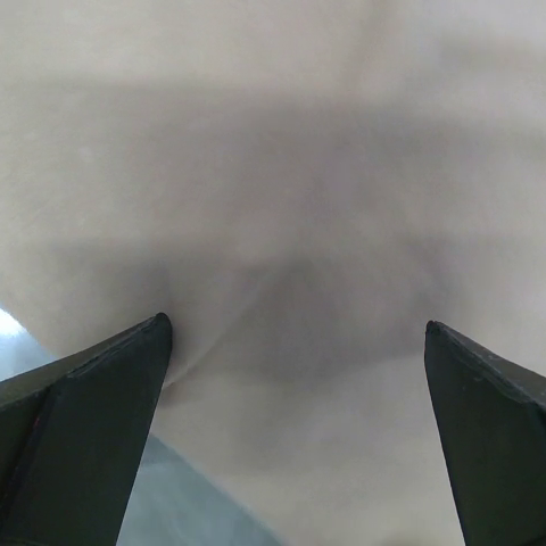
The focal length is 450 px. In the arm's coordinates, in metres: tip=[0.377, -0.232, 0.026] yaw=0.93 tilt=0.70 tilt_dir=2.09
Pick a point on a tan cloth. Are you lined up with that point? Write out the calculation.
Tan cloth: at (309, 179)
Where the gripper would land, going straight down: (283, 314)
Gap right in the picture: about 0.009 m
Gap up in the picture: about 0.048 m
Picture right, in the arm's axes = (cos(yaw), sin(yaw)) = (cos(0.93), sin(0.93)) = (0.598, 0.802)
Picture up, in the arm's axes = (-sin(yaw), cos(yaw)) = (-0.802, 0.598)
Move = gap right * picture right + gap up * picture up = 0.009 * (0.598, 0.802) + 0.048 * (-0.802, 0.598) = (-0.033, 0.036) m
Goal = tip + move = (0.377, -0.232) + (-0.033, 0.036) = (0.344, -0.196) m
Distance to move = sqrt((-0.033)^2 + 0.036^2) = 0.049 m
Lined up (within 0.02 m)? 0.049 >= 0.02, so no
